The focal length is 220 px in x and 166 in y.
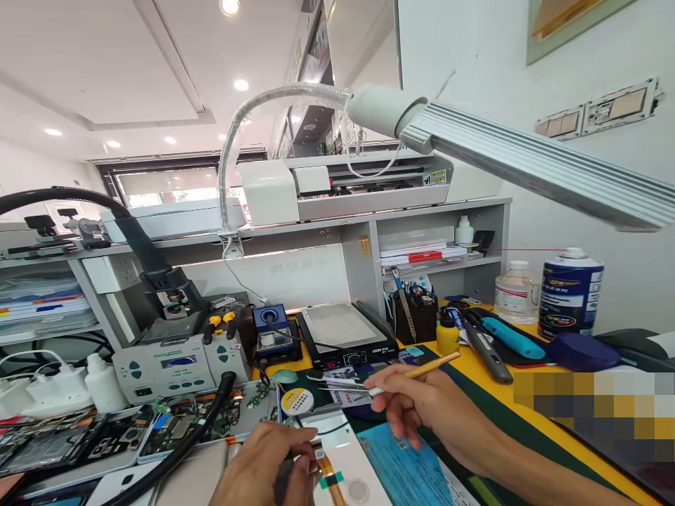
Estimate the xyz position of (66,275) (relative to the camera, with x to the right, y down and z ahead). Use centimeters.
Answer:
(-50.7, 5.5, 34.4)

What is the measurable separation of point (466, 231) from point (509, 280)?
17.3 cm

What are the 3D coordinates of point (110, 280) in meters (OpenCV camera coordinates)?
(-0.399, 0.065, 0.336)

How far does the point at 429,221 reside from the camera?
1.973 ft

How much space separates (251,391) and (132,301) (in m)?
0.320

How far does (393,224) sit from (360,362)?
1.285 ft

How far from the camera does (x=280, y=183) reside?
364mm

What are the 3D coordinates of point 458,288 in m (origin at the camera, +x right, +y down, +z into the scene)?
(0.340, 0.136, 0.721)

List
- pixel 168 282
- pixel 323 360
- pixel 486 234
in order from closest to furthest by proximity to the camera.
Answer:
pixel 168 282, pixel 323 360, pixel 486 234

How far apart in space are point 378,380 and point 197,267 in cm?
53.3

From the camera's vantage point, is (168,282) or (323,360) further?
(323,360)

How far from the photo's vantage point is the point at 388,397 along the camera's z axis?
0.269m

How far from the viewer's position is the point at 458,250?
54.3cm

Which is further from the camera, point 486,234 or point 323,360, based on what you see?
point 486,234

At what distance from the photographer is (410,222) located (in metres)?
0.592

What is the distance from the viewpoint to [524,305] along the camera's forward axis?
535 millimetres

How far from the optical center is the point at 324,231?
61.6 cm

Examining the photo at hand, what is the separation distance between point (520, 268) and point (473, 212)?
0.203 meters

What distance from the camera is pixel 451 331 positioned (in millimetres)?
439

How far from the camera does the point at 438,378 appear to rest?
0.259 meters

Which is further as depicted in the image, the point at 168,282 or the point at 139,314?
the point at 139,314

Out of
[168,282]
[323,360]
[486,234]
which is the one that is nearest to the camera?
[168,282]

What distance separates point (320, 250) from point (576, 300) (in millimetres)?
494
